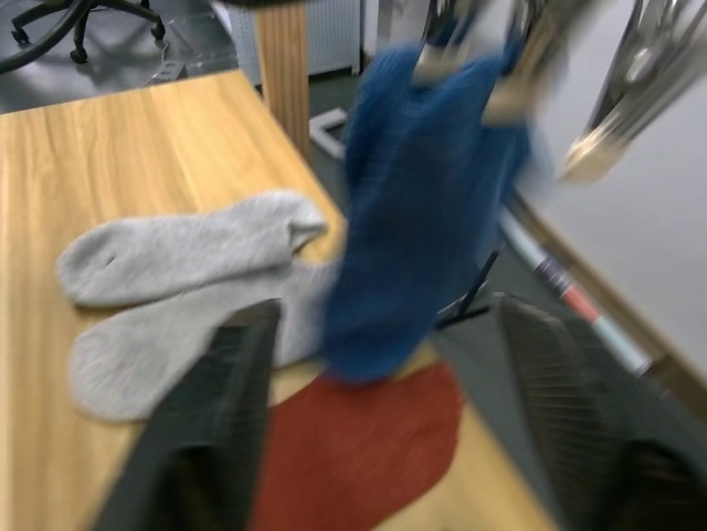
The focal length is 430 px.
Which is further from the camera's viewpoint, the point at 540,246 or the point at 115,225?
the point at 540,246

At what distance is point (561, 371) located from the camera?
72mm

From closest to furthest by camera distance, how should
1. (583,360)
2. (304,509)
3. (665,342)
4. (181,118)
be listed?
(583,360)
(304,509)
(181,118)
(665,342)

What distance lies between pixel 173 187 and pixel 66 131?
0.160 metres

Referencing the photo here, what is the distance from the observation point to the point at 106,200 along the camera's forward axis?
364 millimetres

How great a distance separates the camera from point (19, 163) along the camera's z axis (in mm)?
396

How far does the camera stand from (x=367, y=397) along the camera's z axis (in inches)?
10.09

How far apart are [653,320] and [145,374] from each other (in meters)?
1.030

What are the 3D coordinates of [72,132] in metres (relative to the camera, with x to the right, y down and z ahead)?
(-0.285, -0.132, 0.431)

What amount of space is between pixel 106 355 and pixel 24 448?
61 mm

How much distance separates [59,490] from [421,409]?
19.9cm

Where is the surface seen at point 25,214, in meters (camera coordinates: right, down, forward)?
(-0.272, -0.040, 0.353)

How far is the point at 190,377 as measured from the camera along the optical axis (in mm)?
71

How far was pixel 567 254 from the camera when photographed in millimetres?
1075

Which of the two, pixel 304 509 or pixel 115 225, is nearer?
pixel 304 509

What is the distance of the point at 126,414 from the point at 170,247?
123 millimetres

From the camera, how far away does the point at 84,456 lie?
9.16 inches

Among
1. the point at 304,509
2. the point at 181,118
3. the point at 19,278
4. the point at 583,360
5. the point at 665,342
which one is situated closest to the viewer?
the point at 583,360

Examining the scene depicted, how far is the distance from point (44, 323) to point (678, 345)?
3.566ft

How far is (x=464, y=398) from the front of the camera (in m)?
0.254

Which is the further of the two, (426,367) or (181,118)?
(181,118)

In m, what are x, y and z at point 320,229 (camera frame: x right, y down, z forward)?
(-0.025, -0.025, 0.335)

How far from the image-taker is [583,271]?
104.2 centimetres
